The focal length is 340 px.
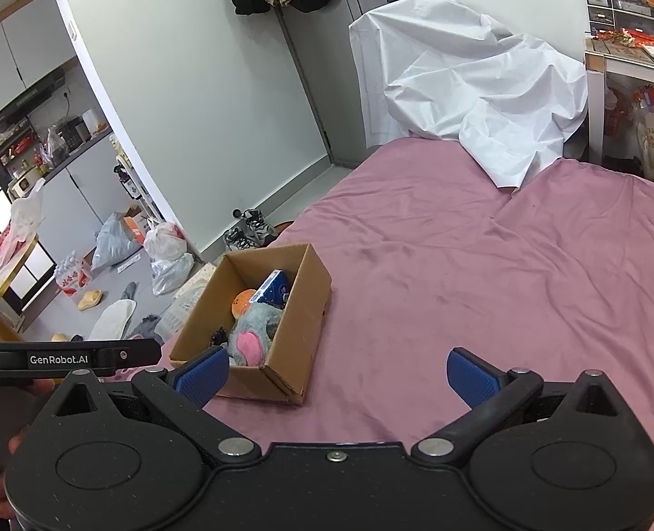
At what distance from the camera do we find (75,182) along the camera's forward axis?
187.6 centimetres

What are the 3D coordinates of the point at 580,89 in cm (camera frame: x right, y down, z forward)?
(54.5, -38.3, 51.0)

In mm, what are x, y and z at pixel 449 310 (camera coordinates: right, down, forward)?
(152, 56, 403)

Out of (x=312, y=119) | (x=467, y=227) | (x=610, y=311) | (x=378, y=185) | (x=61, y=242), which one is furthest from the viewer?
(x=61, y=242)

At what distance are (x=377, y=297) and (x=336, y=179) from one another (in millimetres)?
1403

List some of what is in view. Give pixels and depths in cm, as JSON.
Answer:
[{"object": "box", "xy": [300, 313], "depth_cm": 40.3}, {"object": "plush", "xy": [252, 338], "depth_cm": 37.7}]

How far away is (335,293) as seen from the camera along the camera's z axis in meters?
0.498

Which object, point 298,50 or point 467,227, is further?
point 298,50

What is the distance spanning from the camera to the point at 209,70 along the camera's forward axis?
4.130 feet

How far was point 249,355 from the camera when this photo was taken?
379 mm

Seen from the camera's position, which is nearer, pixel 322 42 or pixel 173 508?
pixel 173 508

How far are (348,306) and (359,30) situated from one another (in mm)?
765

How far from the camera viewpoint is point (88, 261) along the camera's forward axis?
1985 mm

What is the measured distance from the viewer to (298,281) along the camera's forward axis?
406mm

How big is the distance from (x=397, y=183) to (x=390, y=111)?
0.292 metres

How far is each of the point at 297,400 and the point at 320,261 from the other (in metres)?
0.189

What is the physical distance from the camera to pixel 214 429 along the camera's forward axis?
6.1 cm

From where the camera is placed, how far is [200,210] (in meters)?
1.468
